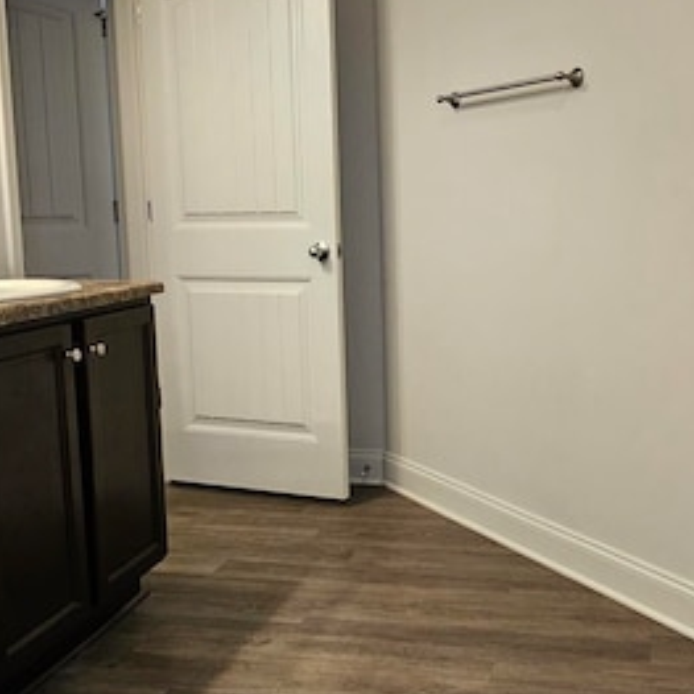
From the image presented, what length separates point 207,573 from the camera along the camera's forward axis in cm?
260

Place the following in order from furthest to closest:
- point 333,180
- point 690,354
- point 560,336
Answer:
point 333,180 → point 560,336 → point 690,354

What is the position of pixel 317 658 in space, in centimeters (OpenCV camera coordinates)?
(-6, 72, 207)

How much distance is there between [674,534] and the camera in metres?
2.07

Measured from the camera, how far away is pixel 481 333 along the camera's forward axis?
272 cm

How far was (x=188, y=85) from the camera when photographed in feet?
10.2

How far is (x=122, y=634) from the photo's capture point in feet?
7.46

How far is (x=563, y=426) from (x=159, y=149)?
178cm

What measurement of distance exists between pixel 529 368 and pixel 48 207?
6.63ft

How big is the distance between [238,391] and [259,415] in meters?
0.12

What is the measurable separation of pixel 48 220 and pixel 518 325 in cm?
195

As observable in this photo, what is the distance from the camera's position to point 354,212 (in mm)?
3173

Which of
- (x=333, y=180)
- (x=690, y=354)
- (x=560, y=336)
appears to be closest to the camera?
(x=690, y=354)

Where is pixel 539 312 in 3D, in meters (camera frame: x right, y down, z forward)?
(0.57, -0.10, 2.46)

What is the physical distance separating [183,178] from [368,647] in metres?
1.83

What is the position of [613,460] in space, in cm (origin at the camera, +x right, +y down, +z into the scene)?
(71, 30, 225)

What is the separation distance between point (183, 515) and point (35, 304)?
1.40 metres

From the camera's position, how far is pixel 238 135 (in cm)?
306

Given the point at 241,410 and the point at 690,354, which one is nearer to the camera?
the point at 690,354

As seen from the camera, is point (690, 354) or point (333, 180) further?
point (333, 180)

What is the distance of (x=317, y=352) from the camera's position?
305 centimetres

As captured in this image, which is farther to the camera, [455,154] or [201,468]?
[201,468]

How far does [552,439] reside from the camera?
2467 millimetres
